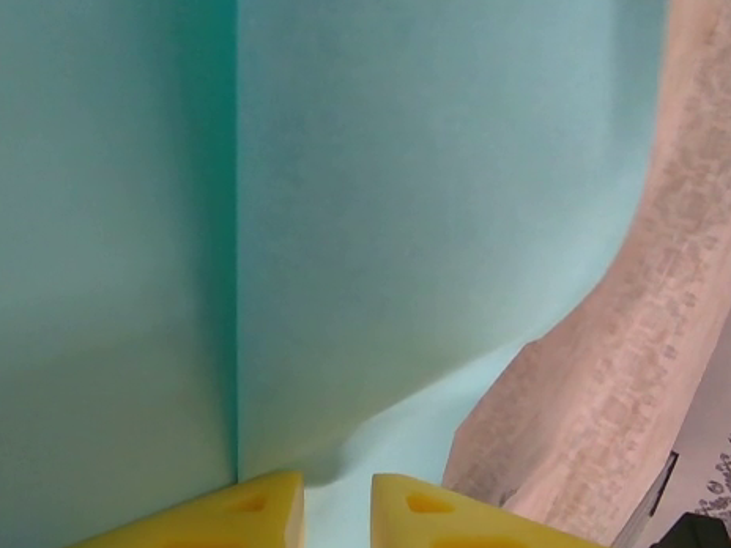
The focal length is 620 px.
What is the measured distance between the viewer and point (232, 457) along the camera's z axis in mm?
84

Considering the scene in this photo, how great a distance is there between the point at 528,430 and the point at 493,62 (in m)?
0.127

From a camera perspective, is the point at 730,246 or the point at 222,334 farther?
the point at 730,246

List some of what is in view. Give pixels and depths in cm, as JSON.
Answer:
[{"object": "paper", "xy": [437, 129], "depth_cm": 9.3}]

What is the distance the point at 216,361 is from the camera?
75 mm

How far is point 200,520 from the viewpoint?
0.238 feet

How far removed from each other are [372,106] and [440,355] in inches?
2.07

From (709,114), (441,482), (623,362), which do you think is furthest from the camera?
(623,362)

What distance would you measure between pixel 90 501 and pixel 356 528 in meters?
0.065

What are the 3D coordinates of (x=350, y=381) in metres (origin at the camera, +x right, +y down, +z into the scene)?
(-0.002, 0.017, 0.099)

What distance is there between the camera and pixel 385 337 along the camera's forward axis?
0.102m

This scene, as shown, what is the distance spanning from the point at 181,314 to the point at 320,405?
0.113 ft

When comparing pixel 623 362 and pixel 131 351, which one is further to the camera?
pixel 623 362

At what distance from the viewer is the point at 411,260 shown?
0.330 ft

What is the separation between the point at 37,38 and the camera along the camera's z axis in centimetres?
4.6

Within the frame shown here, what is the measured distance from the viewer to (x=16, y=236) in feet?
0.164

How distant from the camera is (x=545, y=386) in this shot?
0.188m

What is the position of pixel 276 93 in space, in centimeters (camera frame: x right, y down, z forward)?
(-1.0, -2.0, 6.9)
